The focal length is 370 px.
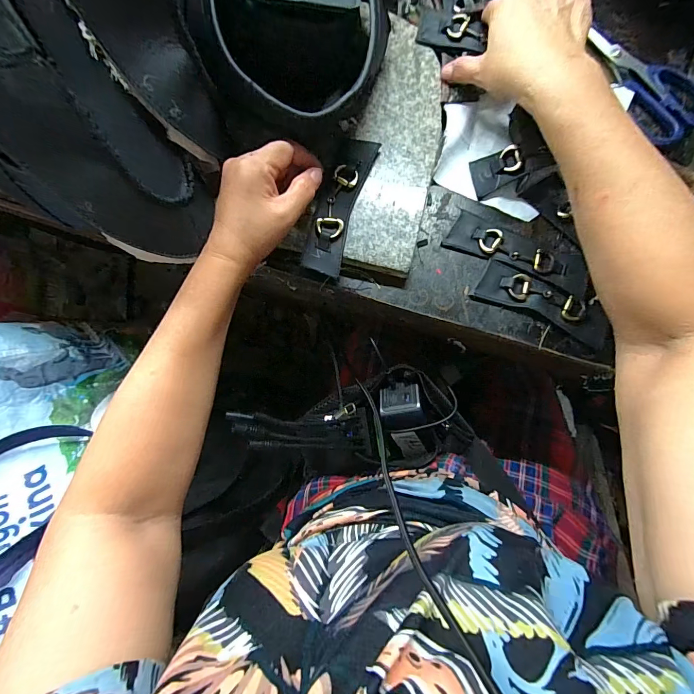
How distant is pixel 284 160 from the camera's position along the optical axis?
0.999 ft

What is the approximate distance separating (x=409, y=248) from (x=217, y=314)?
185 millimetres

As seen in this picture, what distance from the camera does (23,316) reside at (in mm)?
554

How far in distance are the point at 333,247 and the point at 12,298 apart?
1.666ft

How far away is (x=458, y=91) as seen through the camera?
37.1 centimetres

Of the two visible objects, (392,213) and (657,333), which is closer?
(657,333)

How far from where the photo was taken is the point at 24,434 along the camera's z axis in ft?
1.468

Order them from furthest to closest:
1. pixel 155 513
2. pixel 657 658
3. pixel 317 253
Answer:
pixel 317 253, pixel 155 513, pixel 657 658

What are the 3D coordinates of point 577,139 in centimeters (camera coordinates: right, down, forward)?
(16.9, -15.2, 27.2)

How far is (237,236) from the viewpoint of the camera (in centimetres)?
30.4

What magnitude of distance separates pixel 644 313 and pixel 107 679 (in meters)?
0.374

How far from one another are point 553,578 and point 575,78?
0.351 m

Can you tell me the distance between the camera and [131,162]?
0.898 feet

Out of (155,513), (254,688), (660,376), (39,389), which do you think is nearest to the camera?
(254,688)

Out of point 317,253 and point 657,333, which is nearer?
point 657,333

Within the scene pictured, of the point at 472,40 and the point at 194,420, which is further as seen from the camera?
the point at 472,40

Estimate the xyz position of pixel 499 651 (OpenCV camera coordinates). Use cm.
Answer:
(7.9, 15.8, 19.3)

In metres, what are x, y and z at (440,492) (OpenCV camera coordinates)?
(0.092, 0.143, 0.365)

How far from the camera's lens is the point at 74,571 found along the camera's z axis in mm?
214

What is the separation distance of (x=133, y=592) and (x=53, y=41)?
0.333m

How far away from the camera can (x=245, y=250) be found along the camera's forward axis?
1.006 feet

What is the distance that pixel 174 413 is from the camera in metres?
0.280

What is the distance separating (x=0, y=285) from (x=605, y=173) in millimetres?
715
